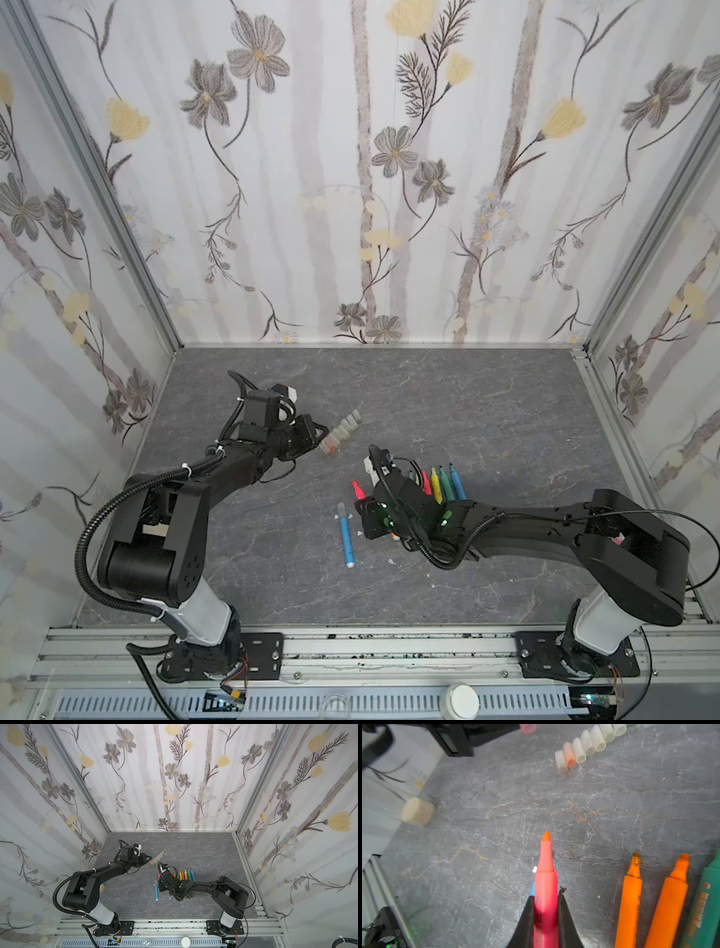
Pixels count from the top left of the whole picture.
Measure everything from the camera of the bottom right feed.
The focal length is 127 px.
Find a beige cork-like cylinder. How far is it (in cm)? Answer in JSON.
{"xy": [417, 813], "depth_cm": 30.0}
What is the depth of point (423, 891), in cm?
25.1
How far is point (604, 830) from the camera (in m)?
0.160
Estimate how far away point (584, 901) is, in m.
0.146
